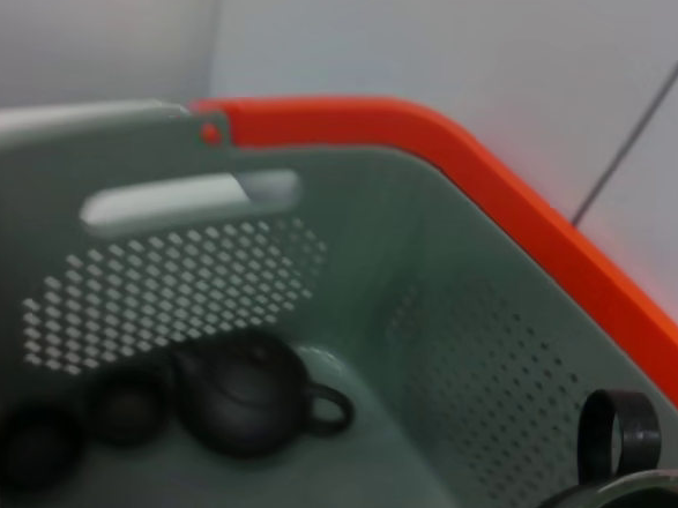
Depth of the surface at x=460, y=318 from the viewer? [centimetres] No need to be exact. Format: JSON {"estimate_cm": 38}
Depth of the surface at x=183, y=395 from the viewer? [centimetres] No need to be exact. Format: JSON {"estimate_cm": 39}
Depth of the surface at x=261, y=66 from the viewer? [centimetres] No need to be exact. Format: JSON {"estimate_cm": 55}
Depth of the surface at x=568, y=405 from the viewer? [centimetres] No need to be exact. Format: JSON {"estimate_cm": 34}
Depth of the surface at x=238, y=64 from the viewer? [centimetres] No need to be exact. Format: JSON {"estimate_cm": 58}
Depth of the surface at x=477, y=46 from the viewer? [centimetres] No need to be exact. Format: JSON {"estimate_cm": 36}
